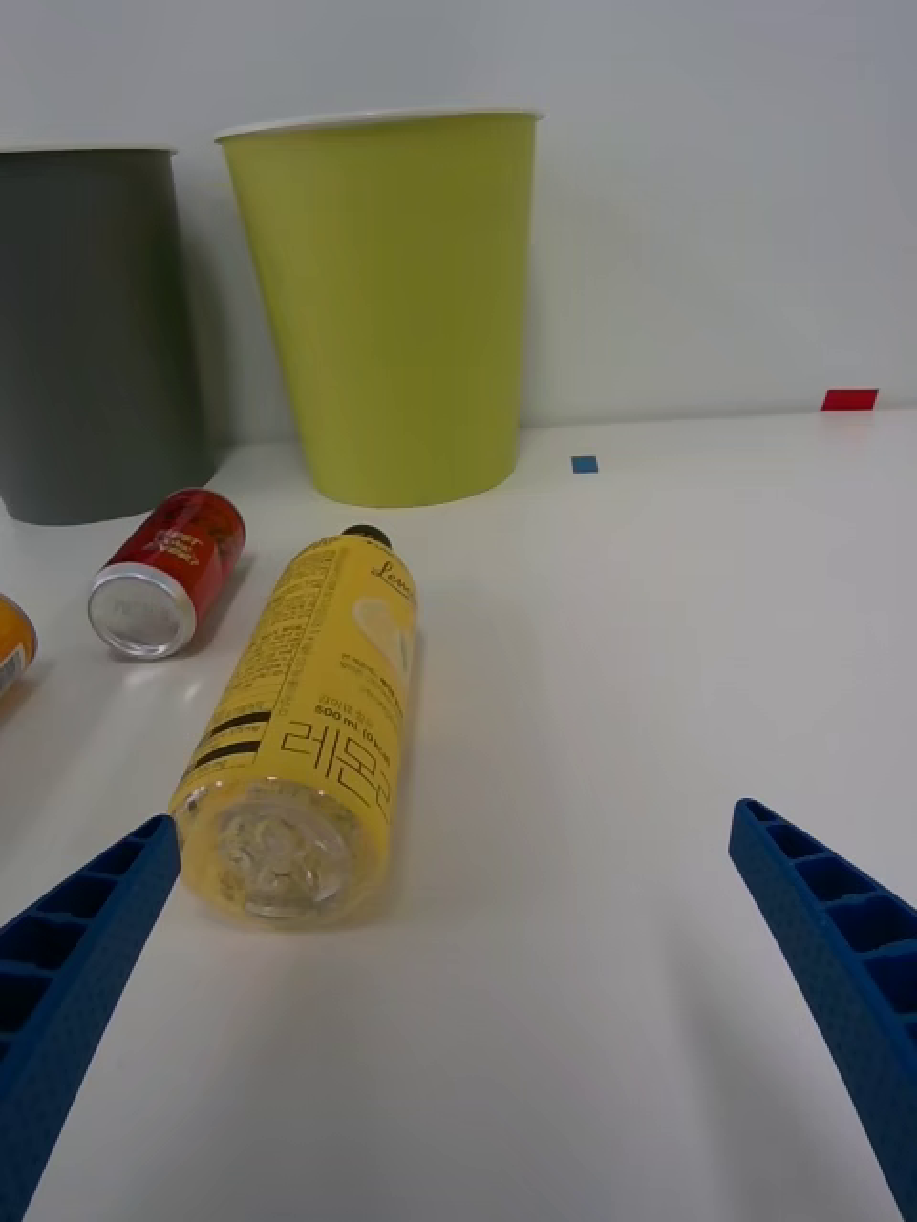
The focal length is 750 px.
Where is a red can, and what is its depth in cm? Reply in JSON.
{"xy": [161, 587], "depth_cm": 35.0}
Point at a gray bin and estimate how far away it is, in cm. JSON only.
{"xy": [100, 384], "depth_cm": 49.6}
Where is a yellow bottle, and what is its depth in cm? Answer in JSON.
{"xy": [295, 787], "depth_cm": 20.1}
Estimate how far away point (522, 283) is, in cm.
51.1
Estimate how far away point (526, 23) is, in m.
0.512
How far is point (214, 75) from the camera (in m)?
0.527
